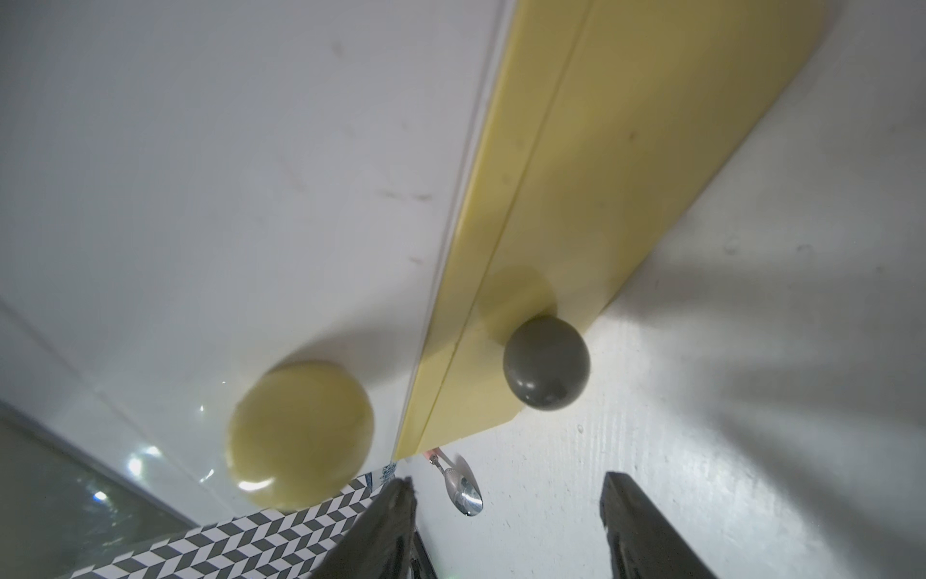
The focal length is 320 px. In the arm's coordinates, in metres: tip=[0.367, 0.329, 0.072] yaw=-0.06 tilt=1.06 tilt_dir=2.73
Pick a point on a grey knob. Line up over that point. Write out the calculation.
Grey knob: at (545, 364)
Going straight down, the gripper lands at: (623, 425)
Offset right in the image ~ 0.002 m
Offset up in the image ~ 0.032 m
Image right, in the arm's axes = (cos(yaw), sin(yaw)) = (cos(-0.06), sin(-0.06)) = (0.998, -0.060)
Image up, in the arm's axes = (-sin(yaw), cos(yaw)) = (0.060, 0.998)
Move = offset right * image right + offset up * image up = 0.002 * (0.998, -0.060) + 0.032 * (0.060, 0.998) = (0.004, 0.032) m
Target = tip + move = (0.367, 0.329) + (0.004, 0.032) = (0.371, 0.361) m
Length of the move = sqrt(0.004**2 + 0.032**2) = 0.032 m
Lined up before the move (within 0.02 m)? 0.032 >= 0.02, so no
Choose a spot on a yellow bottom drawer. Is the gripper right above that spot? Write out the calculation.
Yellow bottom drawer: at (626, 150)
Going straight down, the gripper lands at: (623, 425)
Offset right in the image ~ 0.025 m
Offset up in the image ~ 0.084 m
Image right, in the arm's axes = (cos(yaw), sin(yaw)) = (cos(-0.06), sin(-0.06)) = (0.998, -0.060)
Image up, in the arm's axes = (-sin(yaw), cos(yaw)) = (0.060, 0.998)
Move = offset right * image right + offset up * image up = 0.025 * (0.998, -0.060) + 0.084 * (0.060, 0.998) = (0.030, 0.082) m
Target = tip + move = (0.367, 0.329) + (0.030, 0.082) = (0.397, 0.411) m
Length of the move = sqrt(0.030**2 + 0.082**2) = 0.087 m
Lined up (within 0.02 m)? 0.087 >= 0.02, so no
